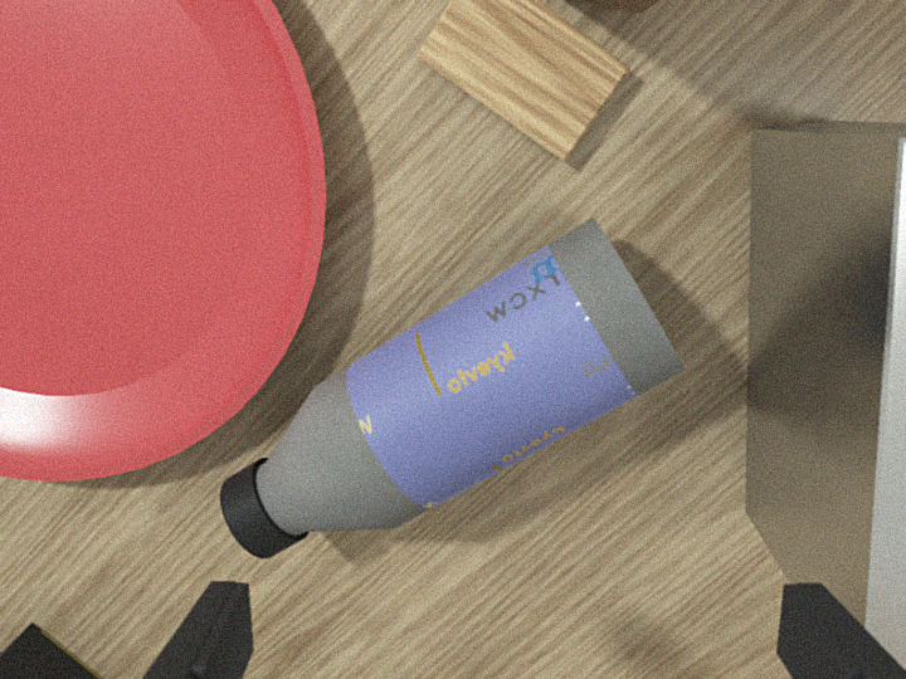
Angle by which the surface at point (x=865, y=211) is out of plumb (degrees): 0
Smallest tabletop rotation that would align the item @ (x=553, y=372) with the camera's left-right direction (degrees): 33
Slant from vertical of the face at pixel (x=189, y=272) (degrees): 90
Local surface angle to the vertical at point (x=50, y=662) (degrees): 0
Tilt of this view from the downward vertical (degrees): 17
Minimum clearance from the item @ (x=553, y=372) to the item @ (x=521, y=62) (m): 0.02
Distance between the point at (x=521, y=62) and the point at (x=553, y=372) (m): 0.09
